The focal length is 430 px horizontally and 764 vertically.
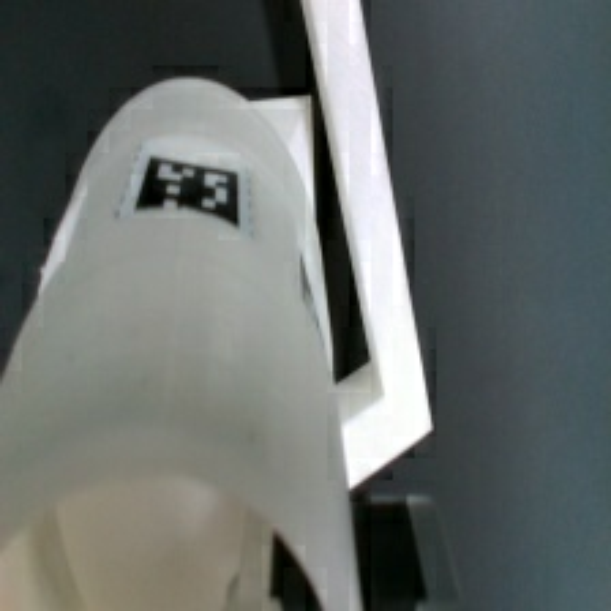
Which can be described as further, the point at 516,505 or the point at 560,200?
the point at 516,505

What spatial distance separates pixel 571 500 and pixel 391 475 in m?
0.12

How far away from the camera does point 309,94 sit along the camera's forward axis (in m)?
0.22

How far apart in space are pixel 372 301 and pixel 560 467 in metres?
0.15

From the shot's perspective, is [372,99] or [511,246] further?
[511,246]

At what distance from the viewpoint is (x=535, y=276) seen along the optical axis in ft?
0.80

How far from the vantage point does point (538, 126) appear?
0.23 m

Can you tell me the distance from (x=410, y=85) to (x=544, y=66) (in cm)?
7.2

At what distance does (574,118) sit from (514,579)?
0.16 meters

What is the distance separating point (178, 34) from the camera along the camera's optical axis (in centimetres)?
20.6

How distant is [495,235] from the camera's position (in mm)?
237

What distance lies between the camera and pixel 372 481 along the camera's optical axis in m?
0.25

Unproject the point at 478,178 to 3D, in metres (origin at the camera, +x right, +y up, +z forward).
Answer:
(0.090, 0.037, 0.231)

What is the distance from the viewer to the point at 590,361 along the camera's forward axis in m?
0.26

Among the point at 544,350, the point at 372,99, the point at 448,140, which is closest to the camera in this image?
the point at 372,99

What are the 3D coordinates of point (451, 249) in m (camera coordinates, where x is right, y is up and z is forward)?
(0.077, 0.016, 0.235)

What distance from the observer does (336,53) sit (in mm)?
186

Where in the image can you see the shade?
(192,328)
